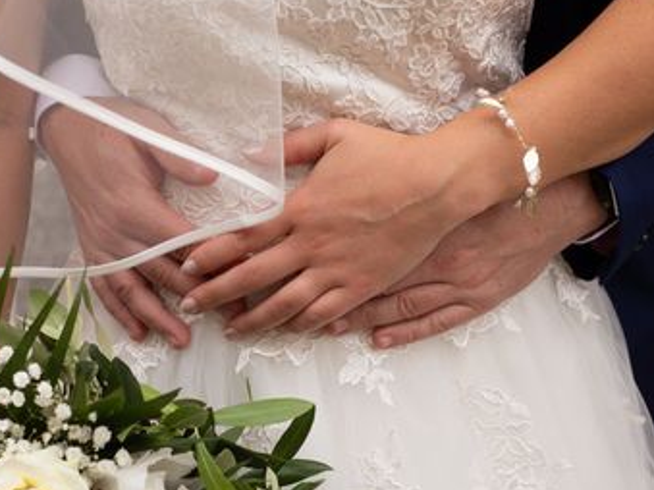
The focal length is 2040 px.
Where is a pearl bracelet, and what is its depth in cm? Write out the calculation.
Position in the image: (525, 147)
Edges: (485, 89), (537, 205)
Size in the image = sqrt((537 - 485)^2 + (205 - 89)^2) = 127 px
Real size: about 6.0 cm
Distance from the camera = focal length * real size / size in the image = 2040 * 6.0 / 127 = 96.4 cm
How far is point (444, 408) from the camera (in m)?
0.966
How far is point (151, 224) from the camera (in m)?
0.945
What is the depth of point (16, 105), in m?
1.027
